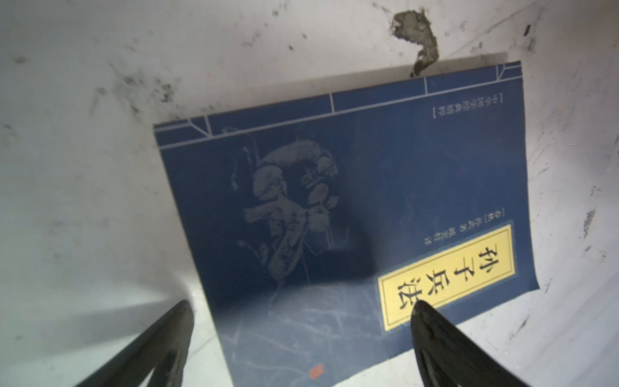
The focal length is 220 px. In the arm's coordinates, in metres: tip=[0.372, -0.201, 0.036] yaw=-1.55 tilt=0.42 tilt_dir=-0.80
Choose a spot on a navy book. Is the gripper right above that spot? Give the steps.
Navy book: at (353, 200)
Going straight down, the gripper lands at: (298, 307)
Error right in the picture ≈ 0.026 m
Error up in the picture ≈ 0.044 m
Picture right, in the arm's axes = (cos(yaw), sin(yaw)) = (cos(-1.55), sin(-1.55)) = (0.021, -1.000)
Picture up, in the arm's axes = (-sin(yaw), cos(yaw)) = (1.000, 0.021)
Move = error right * picture right + error up * picture up = 0.026 * (0.021, -1.000) + 0.044 * (1.000, 0.021) = (0.045, -0.025) m
New position = tip + move = (0.372, -0.201) + (0.045, -0.025) = (0.417, -0.226) m
Distance to move = sqrt(0.045^2 + (-0.025)^2) = 0.051 m
Lined up (within 0.02 m)? 0.051 >= 0.02, so no
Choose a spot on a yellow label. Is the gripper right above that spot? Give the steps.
Yellow label: at (441, 278)
Going straight down, the gripper lands at: (298, 307)
Error right in the picture ≈ 0.081 m
Error up in the picture ≈ 0.000 m
Picture right, in the arm's axes = (cos(yaw), sin(yaw)) = (cos(-1.55), sin(-1.55)) = (0.021, -1.000)
Picture up, in the arm's axes = (-sin(yaw), cos(yaw)) = (1.000, 0.021)
Move = error right * picture right + error up * picture up = 0.081 * (0.021, -1.000) + 0.000 * (1.000, 0.021) = (0.002, -0.081) m
New position = tip + move = (0.372, -0.201) + (0.002, -0.081) = (0.374, -0.282) m
Distance to move = sqrt(0.002^2 + (-0.081)^2) = 0.081 m
Lined up (within 0.02 m)? 0.081 >= 0.02, so no
